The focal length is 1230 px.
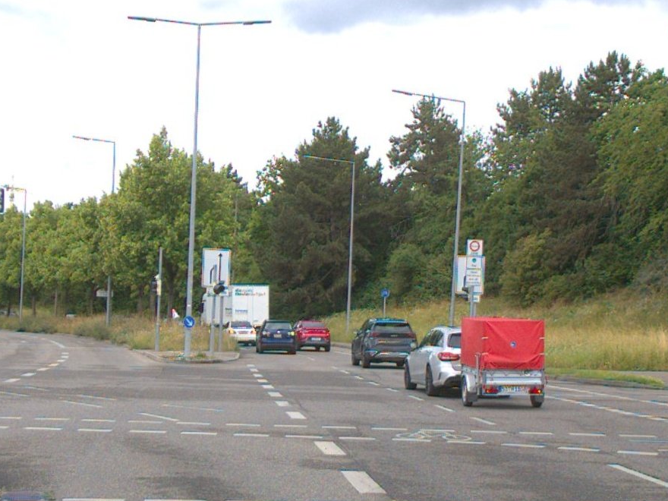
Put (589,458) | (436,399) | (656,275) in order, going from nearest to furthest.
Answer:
(589,458) → (436,399) → (656,275)

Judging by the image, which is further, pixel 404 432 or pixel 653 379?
pixel 653 379

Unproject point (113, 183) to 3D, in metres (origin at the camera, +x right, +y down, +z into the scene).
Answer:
(-12.98, -3.78, 71.79)

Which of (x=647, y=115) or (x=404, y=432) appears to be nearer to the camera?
(x=404, y=432)

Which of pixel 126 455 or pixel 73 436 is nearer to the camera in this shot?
pixel 126 455

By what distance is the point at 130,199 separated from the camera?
6394 centimetres

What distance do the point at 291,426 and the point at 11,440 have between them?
14.6 ft

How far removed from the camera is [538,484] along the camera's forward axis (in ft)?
38.5

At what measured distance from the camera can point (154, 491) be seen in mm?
10403

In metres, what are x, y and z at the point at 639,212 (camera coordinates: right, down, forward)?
(16.76, -1.91, 68.92)

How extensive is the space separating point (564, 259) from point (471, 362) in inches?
1921

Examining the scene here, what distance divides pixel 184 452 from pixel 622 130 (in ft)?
175

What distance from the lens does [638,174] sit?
65.4 m

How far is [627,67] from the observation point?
236 ft

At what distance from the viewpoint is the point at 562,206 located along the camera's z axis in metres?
71.7

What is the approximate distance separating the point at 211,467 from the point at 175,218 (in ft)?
168

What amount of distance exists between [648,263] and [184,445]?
54628mm

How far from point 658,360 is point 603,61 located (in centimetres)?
3656

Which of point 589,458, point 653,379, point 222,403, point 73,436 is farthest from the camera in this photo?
point 653,379

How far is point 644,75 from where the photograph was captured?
71299mm

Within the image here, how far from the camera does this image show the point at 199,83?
141ft

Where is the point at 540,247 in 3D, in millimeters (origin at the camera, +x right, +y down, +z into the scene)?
(11939, -130, 72065)

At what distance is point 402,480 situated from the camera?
11.7m
